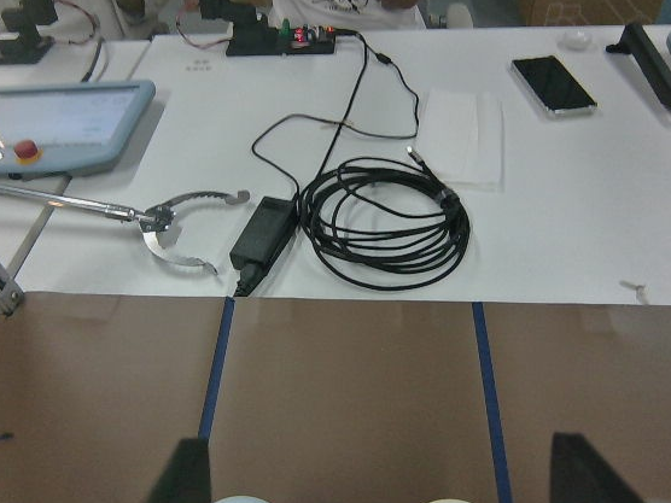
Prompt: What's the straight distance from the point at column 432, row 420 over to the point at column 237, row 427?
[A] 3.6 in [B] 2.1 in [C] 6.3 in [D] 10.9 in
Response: C

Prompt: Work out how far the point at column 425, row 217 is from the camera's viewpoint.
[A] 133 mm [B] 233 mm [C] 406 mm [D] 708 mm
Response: D

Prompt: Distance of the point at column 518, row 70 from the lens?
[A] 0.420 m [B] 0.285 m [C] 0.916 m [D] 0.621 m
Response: C

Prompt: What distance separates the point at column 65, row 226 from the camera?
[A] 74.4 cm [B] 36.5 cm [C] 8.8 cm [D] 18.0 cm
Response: A

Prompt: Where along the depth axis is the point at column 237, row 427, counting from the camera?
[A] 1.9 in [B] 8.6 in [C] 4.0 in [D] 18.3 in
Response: D

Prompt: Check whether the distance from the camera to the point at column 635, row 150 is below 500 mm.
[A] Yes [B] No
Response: B

